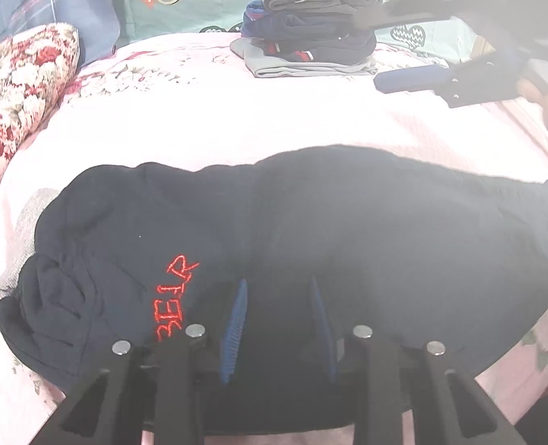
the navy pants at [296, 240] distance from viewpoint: 13.0 centimeters
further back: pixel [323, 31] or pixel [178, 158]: pixel [323, 31]
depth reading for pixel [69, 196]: 12.2 centimeters
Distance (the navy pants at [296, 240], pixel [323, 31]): 37.2 centimeters
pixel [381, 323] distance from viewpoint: 10.8 centimeters
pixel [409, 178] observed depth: 15.4 centimeters
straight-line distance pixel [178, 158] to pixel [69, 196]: 10.7 centimeters
